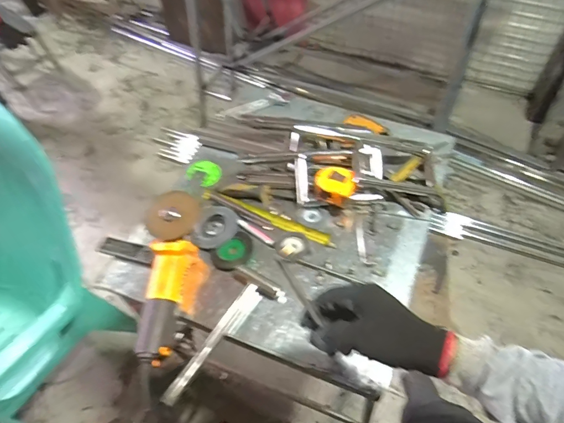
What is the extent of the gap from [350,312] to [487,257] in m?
1.501

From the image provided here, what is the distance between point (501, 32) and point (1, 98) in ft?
9.173

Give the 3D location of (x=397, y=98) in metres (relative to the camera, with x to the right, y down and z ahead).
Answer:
(0.724, -0.703, 2.359)

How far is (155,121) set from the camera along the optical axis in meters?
2.471

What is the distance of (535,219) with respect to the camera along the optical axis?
176.8cm

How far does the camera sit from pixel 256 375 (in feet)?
3.872

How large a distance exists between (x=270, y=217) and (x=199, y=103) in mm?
1630

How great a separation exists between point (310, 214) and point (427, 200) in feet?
0.796

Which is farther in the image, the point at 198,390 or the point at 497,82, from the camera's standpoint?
the point at 497,82

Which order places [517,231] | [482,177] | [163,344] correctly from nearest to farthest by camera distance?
[163,344] → [517,231] → [482,177]

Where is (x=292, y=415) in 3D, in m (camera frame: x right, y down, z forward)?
(0.044, 0.741, 1.408)

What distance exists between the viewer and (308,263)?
72.7cm

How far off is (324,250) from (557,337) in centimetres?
132.8

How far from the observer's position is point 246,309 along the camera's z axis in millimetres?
692

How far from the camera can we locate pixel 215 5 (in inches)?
90.37

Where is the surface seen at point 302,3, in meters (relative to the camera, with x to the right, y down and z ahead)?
(0.128, -1.214, 2.300)

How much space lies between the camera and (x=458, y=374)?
0.406 m

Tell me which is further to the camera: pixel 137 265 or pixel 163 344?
pixel 137 265

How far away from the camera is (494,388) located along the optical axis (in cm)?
38.7

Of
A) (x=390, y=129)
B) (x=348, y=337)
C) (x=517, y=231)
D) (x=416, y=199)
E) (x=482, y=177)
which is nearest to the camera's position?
(x=348, y=337)

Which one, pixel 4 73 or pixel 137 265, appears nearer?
pixel 137 265

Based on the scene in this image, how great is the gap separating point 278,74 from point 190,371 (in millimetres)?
2237

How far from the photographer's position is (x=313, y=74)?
2490mm
